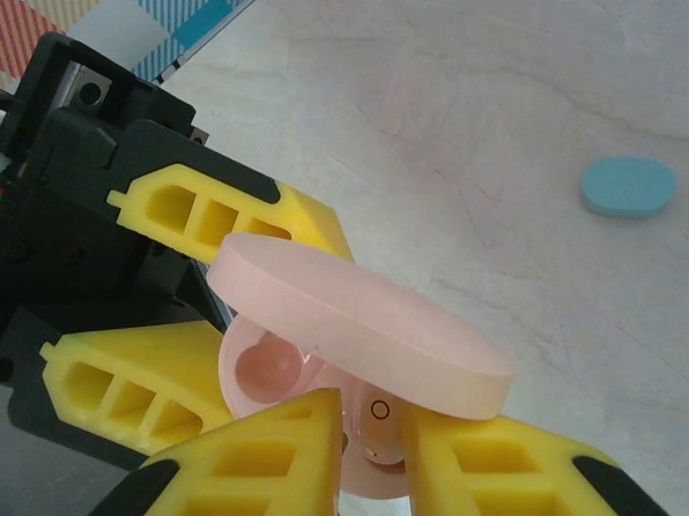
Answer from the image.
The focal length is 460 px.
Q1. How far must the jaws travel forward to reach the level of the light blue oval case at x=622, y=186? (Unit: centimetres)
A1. The light blue oval case at x=622, y=186 is 24.1 cm ahead.

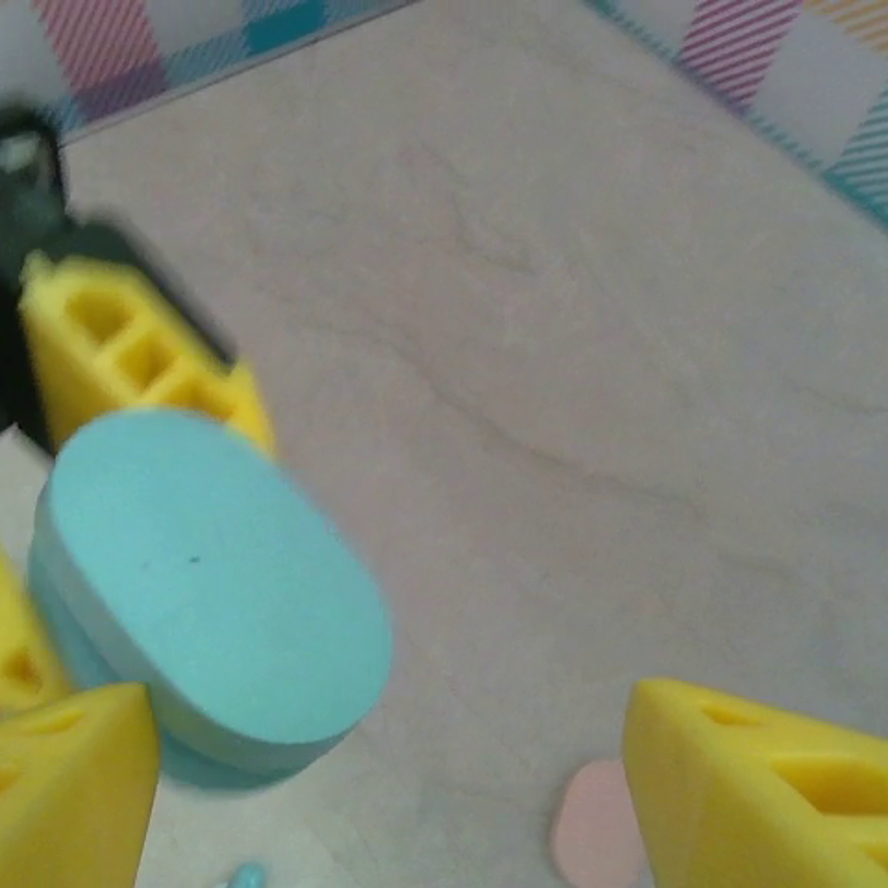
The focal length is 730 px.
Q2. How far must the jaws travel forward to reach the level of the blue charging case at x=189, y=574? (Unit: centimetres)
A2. The blue charging case at x=189, y=574 is 1.7 cm ahead.

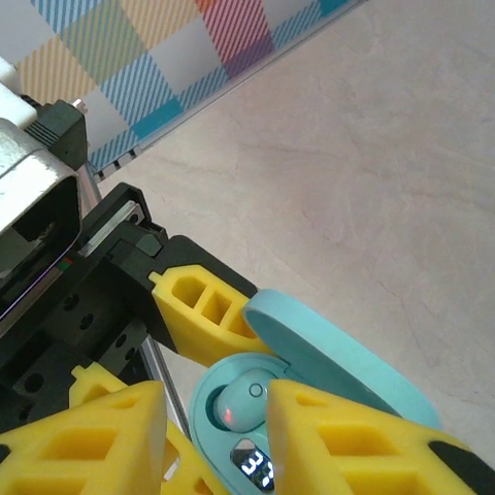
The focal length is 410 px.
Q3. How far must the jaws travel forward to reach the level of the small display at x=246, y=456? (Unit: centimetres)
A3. The small display at x=246, y=456 is 1.2 cm ahead.

